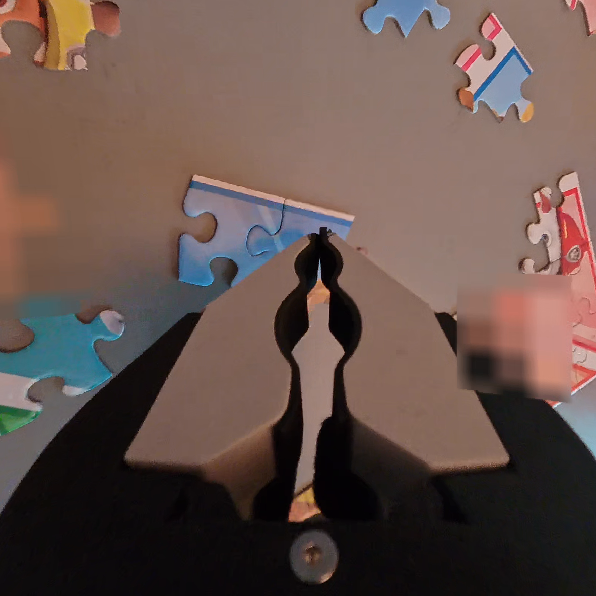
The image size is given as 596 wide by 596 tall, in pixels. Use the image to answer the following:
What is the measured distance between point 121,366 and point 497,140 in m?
0.192

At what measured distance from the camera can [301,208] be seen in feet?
0.530

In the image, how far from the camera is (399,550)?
0.168 feet

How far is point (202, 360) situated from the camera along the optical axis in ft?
0.274

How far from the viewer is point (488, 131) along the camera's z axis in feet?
0.610

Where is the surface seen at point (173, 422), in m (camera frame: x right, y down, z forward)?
(-0.021, 0.021, 0.072)

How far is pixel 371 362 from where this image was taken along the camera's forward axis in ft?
0.269

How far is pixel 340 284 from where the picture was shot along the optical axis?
10.4 cm

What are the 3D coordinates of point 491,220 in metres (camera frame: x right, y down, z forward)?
(0.096, -0.039, 0.193)

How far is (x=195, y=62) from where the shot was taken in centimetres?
14.2

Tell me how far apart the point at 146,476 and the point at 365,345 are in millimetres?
46

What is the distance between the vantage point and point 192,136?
0.145 meters

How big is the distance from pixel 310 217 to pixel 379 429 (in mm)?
109

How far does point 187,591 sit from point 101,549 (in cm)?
1.5

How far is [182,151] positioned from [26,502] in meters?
0.117

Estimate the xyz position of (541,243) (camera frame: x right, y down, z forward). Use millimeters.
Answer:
(130, -30, 206)

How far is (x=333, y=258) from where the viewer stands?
12.0 cm
